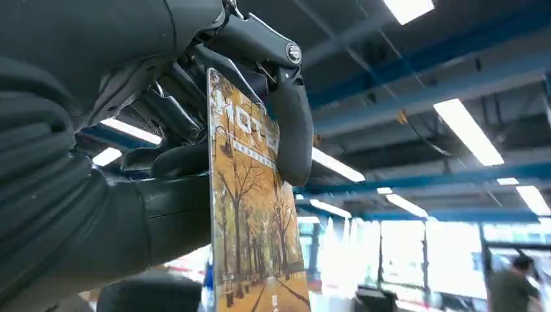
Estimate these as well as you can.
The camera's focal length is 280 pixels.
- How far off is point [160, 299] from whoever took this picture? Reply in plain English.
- The distance between the lens and point [160, 299] is 0.573 meters.
